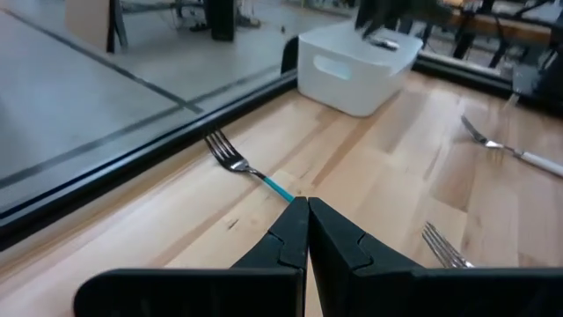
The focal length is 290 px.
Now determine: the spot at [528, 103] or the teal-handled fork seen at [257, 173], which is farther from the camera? the spot at [528, 103]
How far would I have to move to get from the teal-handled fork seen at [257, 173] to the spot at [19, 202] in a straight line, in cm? 18.8 centimetres
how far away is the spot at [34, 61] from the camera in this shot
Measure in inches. 94.3 inches
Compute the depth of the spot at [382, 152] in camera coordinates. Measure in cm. 34.6 centimetres
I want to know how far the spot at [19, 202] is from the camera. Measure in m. 0.211 metres
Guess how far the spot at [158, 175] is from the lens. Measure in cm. 27.4 centimetres
